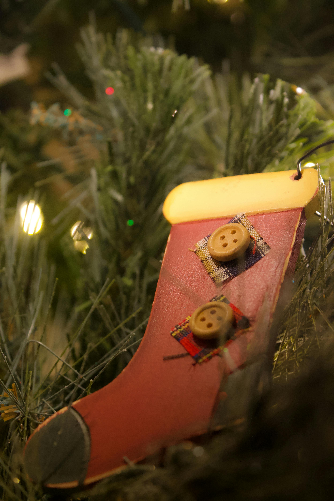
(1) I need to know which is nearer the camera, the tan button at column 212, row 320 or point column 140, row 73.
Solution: tan button at column 212, row 320
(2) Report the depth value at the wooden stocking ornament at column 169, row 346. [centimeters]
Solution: 12.0
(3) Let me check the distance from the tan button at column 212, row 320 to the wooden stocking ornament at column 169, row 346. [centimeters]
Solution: 1.4
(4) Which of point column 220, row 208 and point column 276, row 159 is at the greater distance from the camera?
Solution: point column 276, row 159
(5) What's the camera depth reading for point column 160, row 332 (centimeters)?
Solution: 12.4
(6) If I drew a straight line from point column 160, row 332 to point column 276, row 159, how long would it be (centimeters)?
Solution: 7.9
